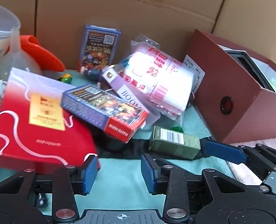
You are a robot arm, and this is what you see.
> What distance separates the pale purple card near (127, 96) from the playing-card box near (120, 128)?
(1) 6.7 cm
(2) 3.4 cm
1
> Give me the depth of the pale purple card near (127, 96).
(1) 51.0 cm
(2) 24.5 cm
2
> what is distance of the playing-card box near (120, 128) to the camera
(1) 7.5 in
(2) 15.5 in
1
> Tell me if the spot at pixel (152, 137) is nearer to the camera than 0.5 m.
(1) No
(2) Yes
2
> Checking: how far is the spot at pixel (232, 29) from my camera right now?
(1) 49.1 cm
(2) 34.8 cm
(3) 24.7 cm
2
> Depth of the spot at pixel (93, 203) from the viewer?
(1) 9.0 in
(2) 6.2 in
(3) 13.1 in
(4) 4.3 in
2
